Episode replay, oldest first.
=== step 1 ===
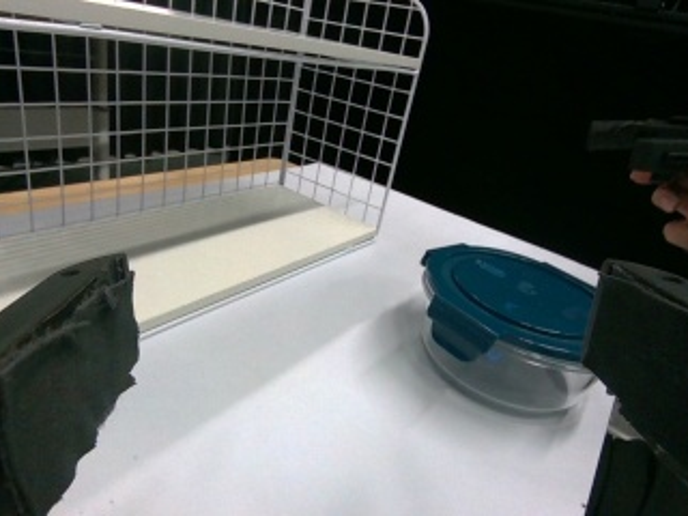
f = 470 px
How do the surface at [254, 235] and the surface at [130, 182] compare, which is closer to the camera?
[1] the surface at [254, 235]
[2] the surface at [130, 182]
[1] the surface at [254, 235]
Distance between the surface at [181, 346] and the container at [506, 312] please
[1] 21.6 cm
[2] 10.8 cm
[1] 21.6 cm
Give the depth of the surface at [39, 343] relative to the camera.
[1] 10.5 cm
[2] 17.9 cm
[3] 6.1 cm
[3] 6.1 cm
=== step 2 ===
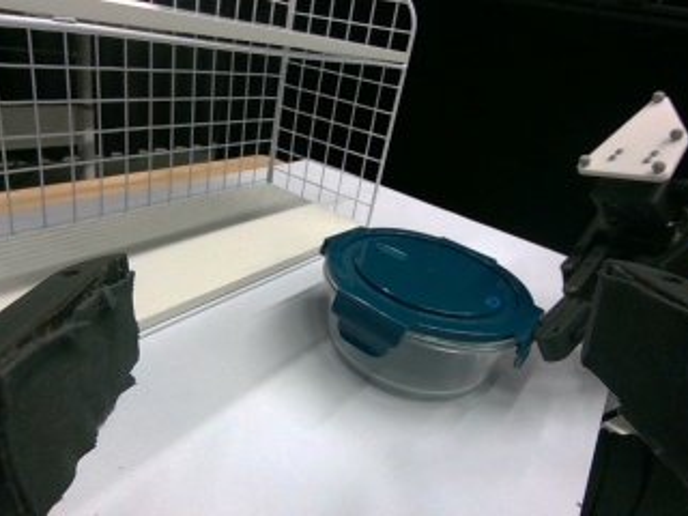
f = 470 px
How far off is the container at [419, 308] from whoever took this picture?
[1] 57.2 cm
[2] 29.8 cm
[2] 29.8 cm
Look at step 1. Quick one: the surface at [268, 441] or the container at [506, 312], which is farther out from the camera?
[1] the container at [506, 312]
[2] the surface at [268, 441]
[1] the container at [506, 312]
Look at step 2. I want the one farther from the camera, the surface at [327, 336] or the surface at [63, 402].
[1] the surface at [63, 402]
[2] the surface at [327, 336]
[2] the surface at [327, 336]
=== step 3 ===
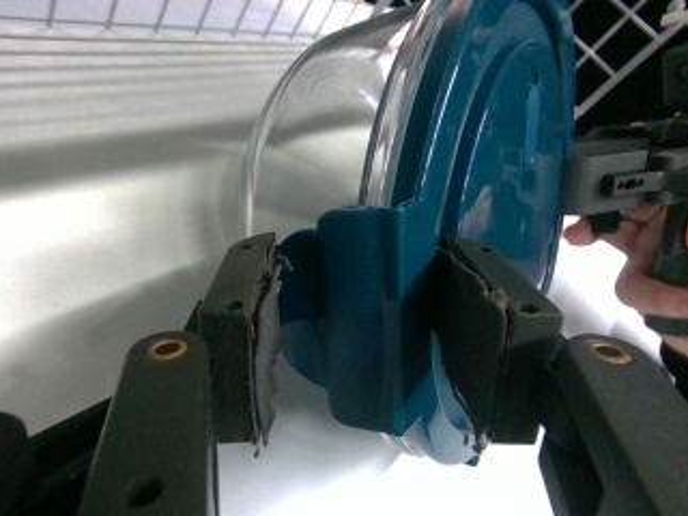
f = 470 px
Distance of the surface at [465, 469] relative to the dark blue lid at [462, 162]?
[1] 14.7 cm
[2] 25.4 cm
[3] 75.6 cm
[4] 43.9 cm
[1] 14.7 cm
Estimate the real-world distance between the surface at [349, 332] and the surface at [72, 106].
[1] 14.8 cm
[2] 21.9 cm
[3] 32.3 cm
[1] 14.8 cm
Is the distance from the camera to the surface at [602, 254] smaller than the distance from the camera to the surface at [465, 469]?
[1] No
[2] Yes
[1] No
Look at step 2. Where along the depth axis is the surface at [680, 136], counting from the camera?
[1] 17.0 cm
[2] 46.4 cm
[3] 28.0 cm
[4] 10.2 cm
[3] 28.0 cm
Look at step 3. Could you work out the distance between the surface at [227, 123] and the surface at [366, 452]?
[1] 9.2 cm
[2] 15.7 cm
[2] 15.7 cm
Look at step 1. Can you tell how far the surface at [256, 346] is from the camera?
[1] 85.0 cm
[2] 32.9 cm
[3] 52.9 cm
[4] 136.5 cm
[2] 32.9 cm
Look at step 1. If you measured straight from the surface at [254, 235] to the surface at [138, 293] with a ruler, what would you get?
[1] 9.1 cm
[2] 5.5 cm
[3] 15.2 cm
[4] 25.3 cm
[3] 15.2 cm
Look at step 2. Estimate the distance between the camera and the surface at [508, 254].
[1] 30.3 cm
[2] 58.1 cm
[2] 58.1 cm
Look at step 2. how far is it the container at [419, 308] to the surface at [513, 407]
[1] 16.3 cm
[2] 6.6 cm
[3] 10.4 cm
[3] 10.4 cm
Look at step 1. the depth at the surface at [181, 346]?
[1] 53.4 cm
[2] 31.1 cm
[2] 31.1 cm
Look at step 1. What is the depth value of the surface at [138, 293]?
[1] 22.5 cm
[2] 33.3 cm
[2] 33.3 cm
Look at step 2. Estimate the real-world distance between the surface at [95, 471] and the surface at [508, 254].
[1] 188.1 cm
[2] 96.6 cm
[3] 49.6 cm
[3] 49.6 cm
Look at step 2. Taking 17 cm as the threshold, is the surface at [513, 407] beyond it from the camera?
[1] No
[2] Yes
[2] Yes
